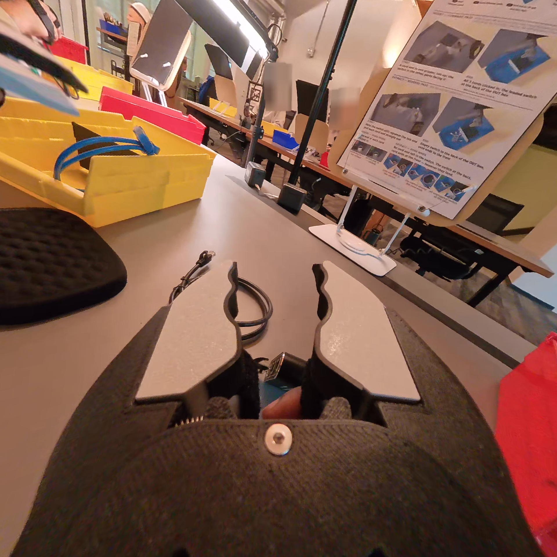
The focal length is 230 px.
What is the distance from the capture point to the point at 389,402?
0.061m

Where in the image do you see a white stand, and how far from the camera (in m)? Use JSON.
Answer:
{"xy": [355, 247], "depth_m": 0.611}

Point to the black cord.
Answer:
[256,304]

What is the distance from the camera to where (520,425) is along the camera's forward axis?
0.248 metres

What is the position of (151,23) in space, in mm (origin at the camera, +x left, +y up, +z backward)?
(529, 1064, -974)

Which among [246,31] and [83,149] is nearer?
[83,149]

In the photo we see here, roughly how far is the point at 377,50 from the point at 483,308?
14.360 ft

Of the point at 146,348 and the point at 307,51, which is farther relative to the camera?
the point at 307,51

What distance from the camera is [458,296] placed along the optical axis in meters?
2.626

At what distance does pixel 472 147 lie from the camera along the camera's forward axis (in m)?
0.437

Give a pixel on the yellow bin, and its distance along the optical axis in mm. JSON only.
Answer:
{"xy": [135, 186], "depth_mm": 348}

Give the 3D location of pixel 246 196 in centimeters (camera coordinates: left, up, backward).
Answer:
(9.3, 23.4, -66.8)

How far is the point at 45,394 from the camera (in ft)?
0.555

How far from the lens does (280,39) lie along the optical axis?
15.508 feet

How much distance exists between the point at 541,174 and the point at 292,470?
22.246 feet

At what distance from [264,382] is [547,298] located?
4.979 m

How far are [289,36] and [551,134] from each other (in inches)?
215.72

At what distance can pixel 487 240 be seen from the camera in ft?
4.584

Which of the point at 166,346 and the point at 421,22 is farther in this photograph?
the point at 421,22

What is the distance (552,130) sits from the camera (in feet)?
14.784

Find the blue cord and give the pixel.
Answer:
(105, 144)
